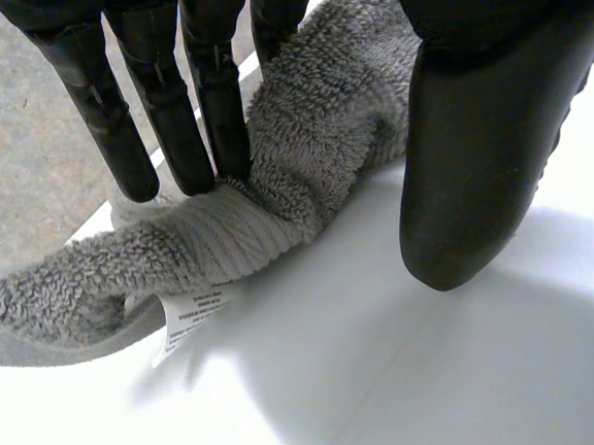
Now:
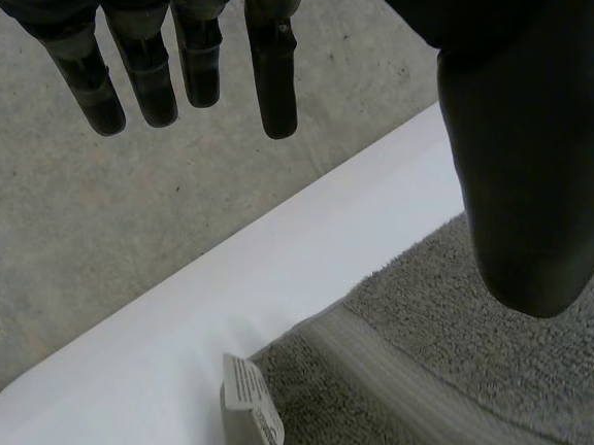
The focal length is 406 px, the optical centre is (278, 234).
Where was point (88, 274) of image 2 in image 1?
[13, 220]
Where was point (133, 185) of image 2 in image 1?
[32, 117]
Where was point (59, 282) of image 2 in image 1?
out of view
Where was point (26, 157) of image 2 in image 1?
out of view
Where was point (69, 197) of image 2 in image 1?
out of view
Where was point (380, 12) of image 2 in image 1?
out of view
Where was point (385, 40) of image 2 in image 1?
out of view
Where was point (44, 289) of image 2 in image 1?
out of view
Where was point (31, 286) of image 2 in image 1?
out of view
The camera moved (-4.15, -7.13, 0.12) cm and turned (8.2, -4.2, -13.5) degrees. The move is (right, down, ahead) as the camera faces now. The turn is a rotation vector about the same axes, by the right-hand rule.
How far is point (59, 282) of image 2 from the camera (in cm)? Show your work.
Same point in image 1: out of view, so can't triangulate
Depth ~ 52.8 cm
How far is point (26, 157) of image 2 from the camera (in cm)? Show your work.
Same point in image 1: out of view, so can't triangulate
Depth ~ 49.2 cm
